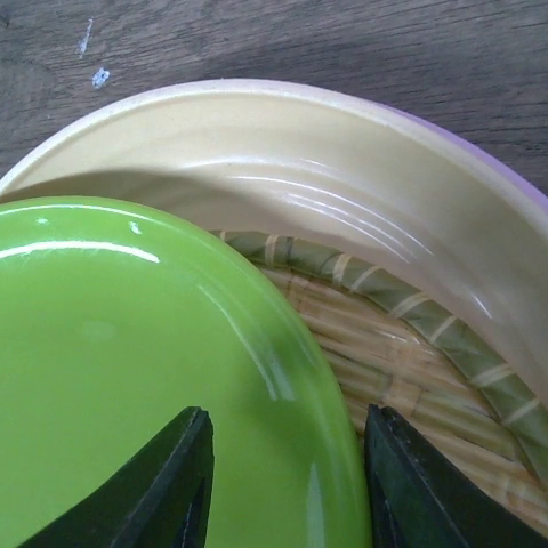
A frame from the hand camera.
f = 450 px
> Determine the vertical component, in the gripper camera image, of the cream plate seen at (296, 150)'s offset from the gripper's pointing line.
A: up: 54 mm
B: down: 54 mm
A: up: 54 mm
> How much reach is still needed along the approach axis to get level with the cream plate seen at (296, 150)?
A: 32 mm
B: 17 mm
A: 32 mm
